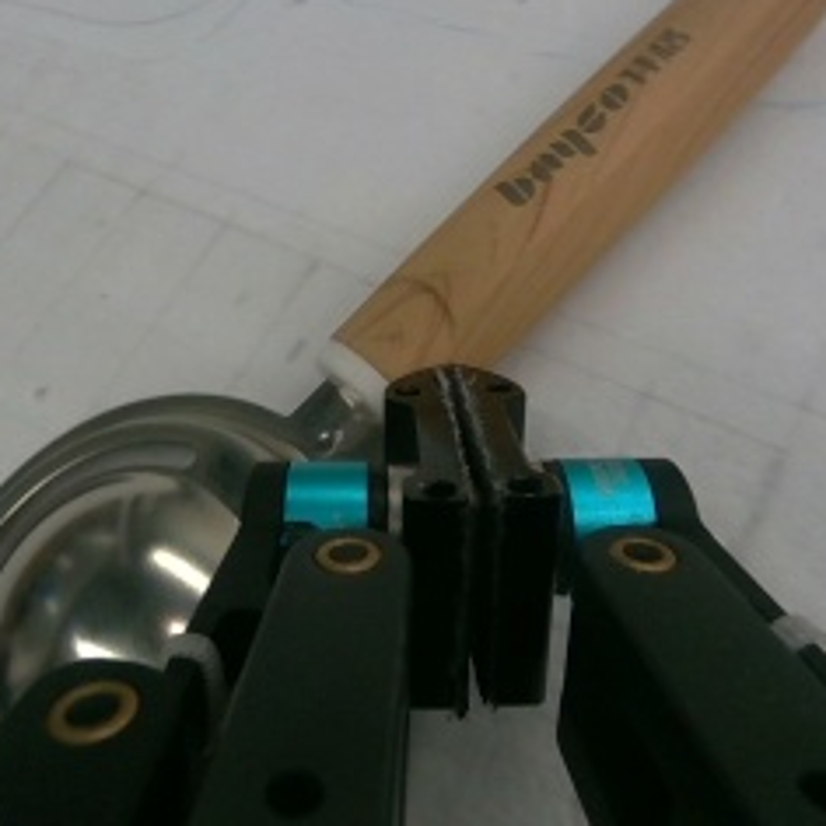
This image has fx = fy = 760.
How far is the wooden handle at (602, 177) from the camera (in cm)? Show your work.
Real span ≈ 2.0 cm
Edge pixels: (546, 121), (638, 213)
Span in pixels = sqrt((638 - 546)^2 + (213 - 121)^2) = 130 px
Depth = focal length * real span / span in pixels = 760 * 2.0 / 130 = 11.7 cm
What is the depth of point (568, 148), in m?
0.12
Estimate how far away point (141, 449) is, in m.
0.11
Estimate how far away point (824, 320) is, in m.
0.12
